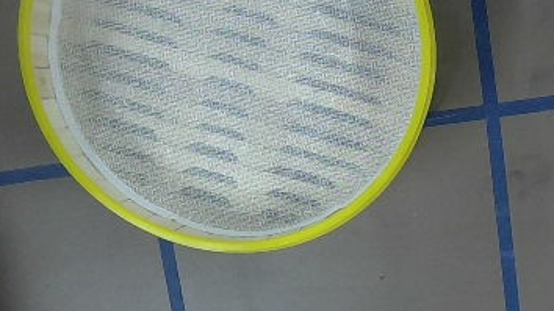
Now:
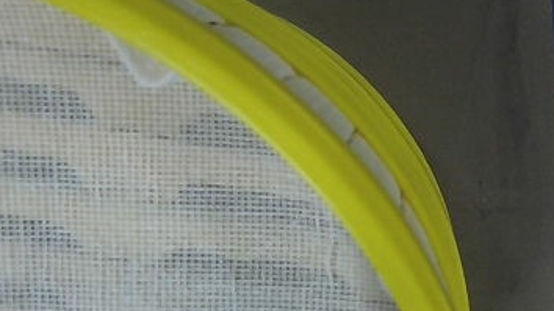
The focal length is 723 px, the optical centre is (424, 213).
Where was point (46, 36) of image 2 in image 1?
out of view
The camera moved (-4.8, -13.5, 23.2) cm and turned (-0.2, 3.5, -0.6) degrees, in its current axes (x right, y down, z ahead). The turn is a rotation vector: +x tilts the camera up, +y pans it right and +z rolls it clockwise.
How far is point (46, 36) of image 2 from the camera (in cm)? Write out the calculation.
Same point in image 1: out of view, so can't triangulate
Depth by eye ≈ 15.2 cm
